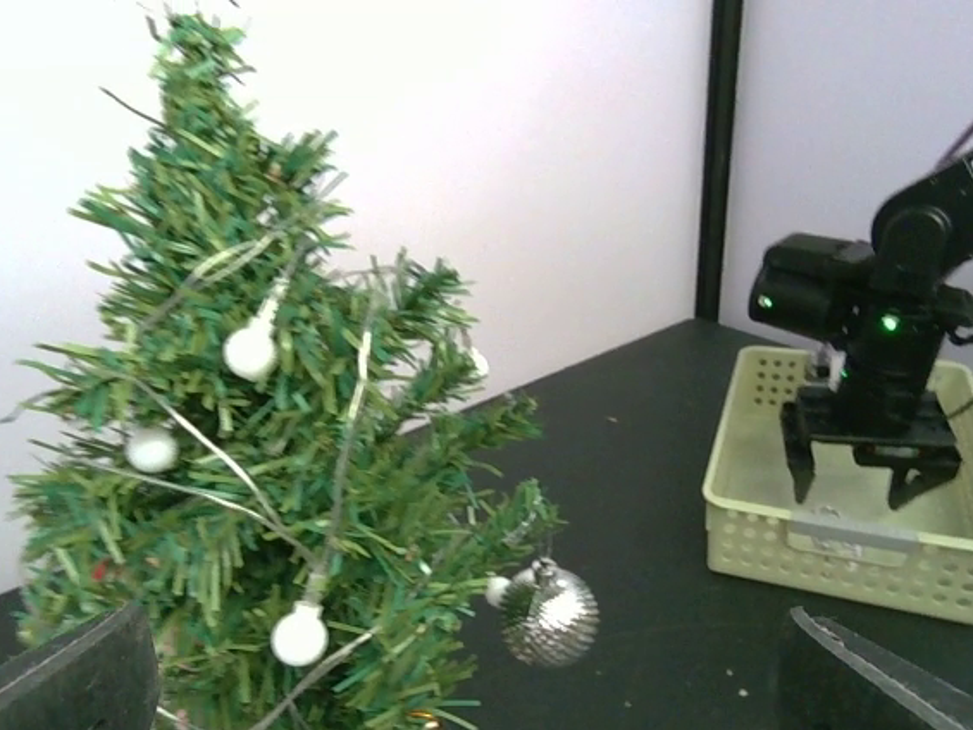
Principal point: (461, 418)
Input: Taking the camera as the origin, where is the silver glitter ball? Express it as x, y, z in metres along x right, y down, z forward.
Output: (0.040, 0.087, 0.305)
Input: Locate the white bead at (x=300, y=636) in 3D relative to the camera. Output x, y, z in metres, where the axes are x right, y down, z forward.
Output: (-0.046, 0.063, 0.194)
